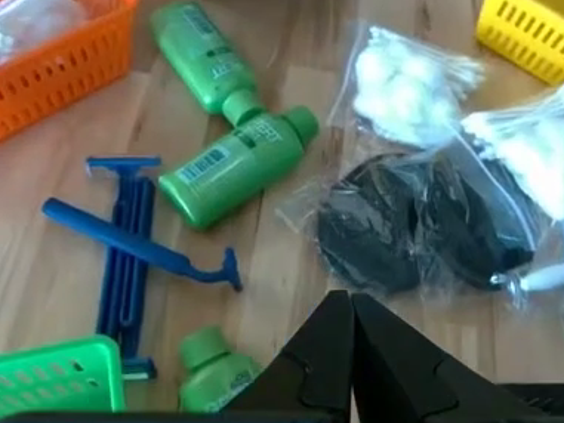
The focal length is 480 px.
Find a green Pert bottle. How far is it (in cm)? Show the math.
Pixel: (215, 71)
Edges: (183, 81), (229, 46)
Span in pixels = sqrt((229 - 183)**2 + (81 - 46)**2) = 58 px
Physical span ~ 3.7 cm
Distance from the camera = focal length * physical span / span in pixels = 480 * 3.7 / 58 = 30.6 cm
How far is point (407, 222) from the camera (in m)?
0.280
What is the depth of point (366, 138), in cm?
31.3
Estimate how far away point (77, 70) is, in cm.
28.1
